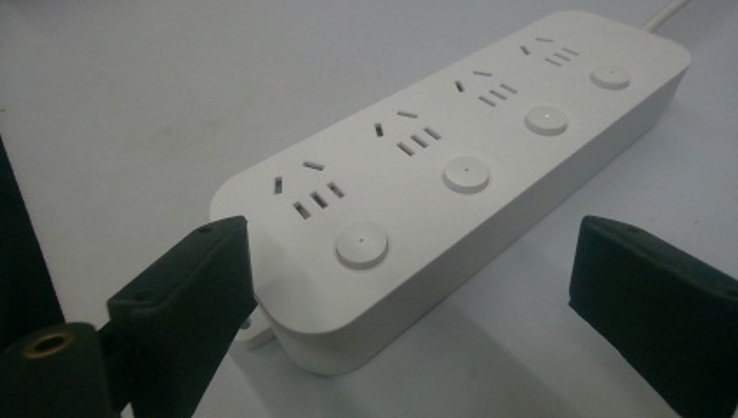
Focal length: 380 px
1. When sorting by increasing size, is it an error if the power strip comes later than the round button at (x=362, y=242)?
No.
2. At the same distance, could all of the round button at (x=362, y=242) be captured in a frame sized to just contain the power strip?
Yes.
